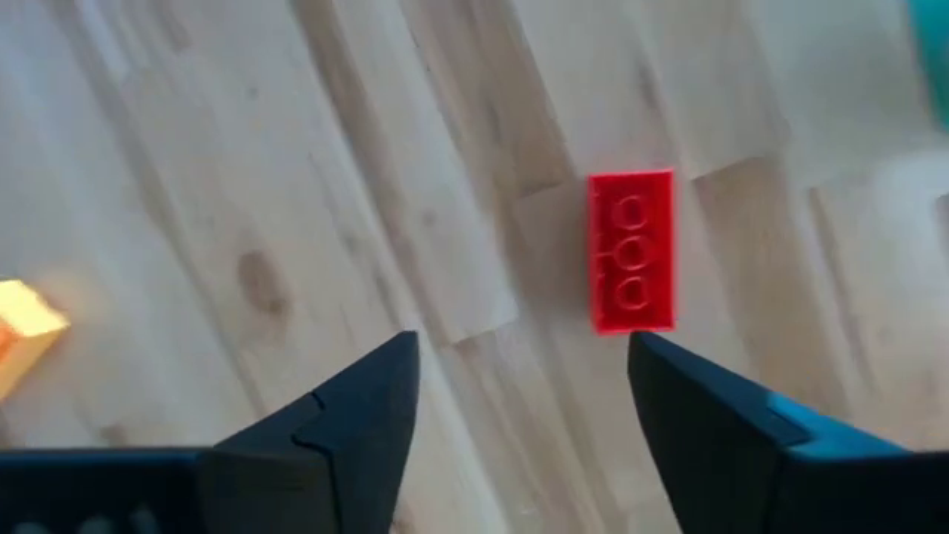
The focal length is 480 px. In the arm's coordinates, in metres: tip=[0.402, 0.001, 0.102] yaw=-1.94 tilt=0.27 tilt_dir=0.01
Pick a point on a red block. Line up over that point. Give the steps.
Red block: pixel (630, 246)
Where the gripper would land: (533, 283)
Error right in the image ≈ 0.039 m
Error up in the image ≈ 0.018 m
Image right, in the arm's axes = (cos(yaw), sin(yaw)) = (cos(-1.94), sin(-1.94)) = (-0.361, -0.933)
Image up, in the arm's axes = (-sin(yaw), cos(yaw)) = (0.933, -0.361)
Move = error right · image right + error up · image up = 0.039 · (-0.361, -0.933) + 0.018 · (0.933, -0.361) = (0.003, -0.043) m
Target = tip + move = (0.402, 0.001) + (0.003, -0.043) = (0.405, -0.042) m
Length of the move = √(0.003² + (-0.043)²) = 0.043 m
Lined up already (within 0.02 m)? 0.043 ≥ 0.02, so no
